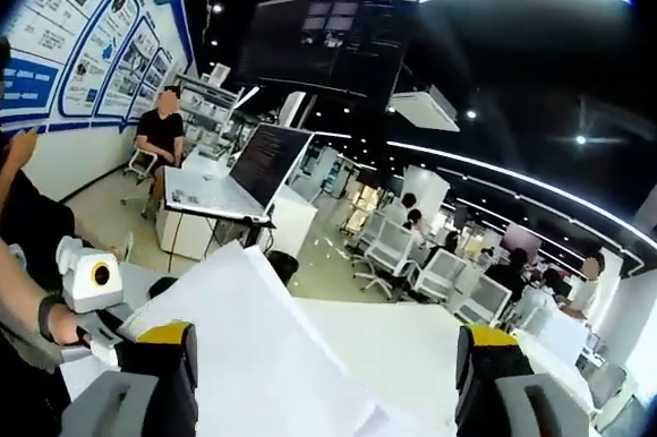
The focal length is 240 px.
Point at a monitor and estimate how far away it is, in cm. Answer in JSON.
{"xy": [270, 157], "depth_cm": 64.0}
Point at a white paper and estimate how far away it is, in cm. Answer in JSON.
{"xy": [282, 412], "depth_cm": 14.2}
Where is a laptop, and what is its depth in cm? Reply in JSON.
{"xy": [241, 195], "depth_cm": 65.1}
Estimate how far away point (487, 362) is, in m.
0.066
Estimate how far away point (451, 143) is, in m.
3.932
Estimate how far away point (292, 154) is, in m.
0.576
